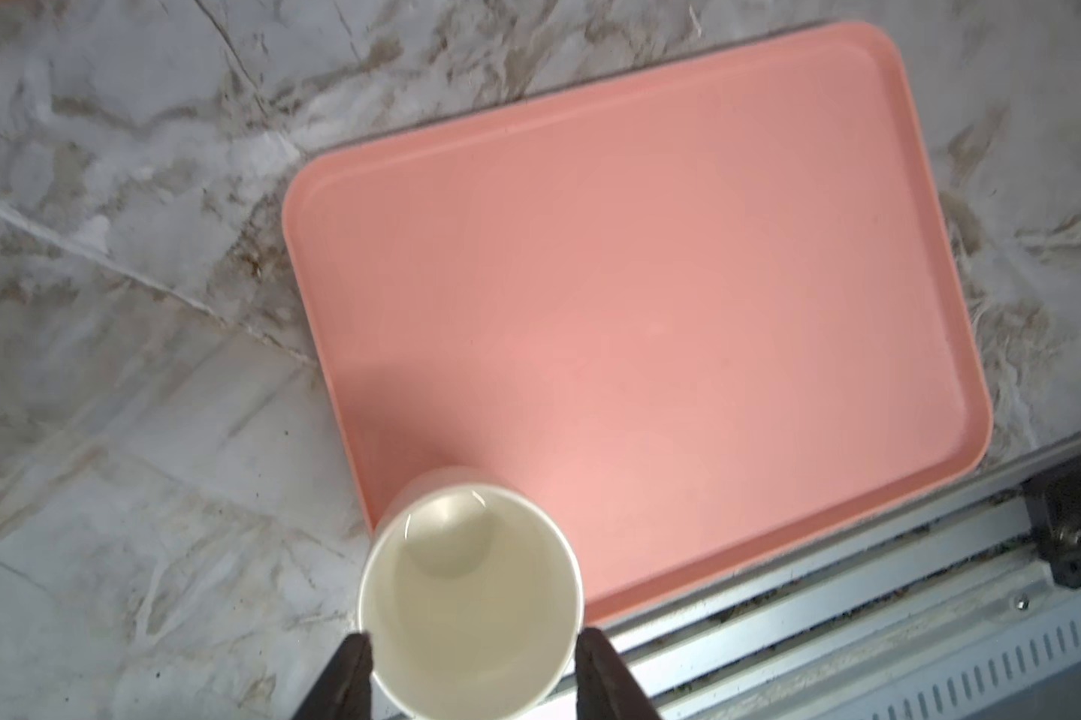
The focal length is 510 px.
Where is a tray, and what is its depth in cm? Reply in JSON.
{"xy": [633, 290], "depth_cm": 29.9}
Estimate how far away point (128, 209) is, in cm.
26.6
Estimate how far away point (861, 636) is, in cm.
31.9
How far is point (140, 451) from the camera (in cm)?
26.5
